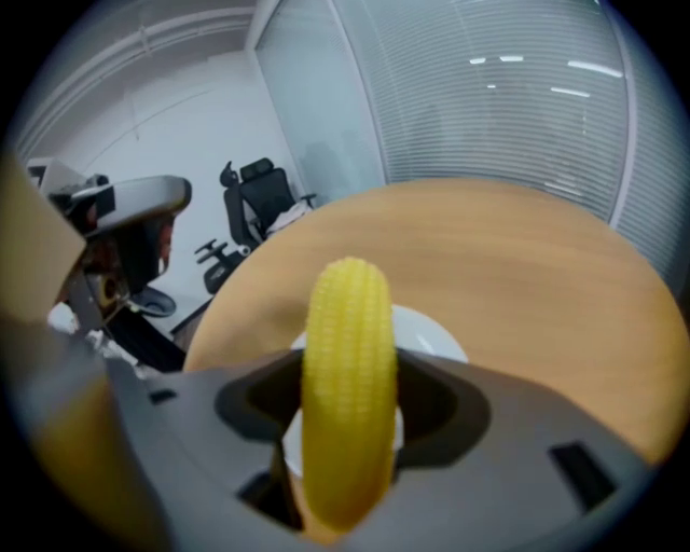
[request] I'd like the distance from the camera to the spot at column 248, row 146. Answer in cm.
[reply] The depth is 126.4 centimetres.
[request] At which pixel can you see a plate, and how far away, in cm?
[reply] column 433, row 330, 12.4 centimetres
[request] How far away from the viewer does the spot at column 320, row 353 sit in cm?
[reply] 7.3 centimetres or so.
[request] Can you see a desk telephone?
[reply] no
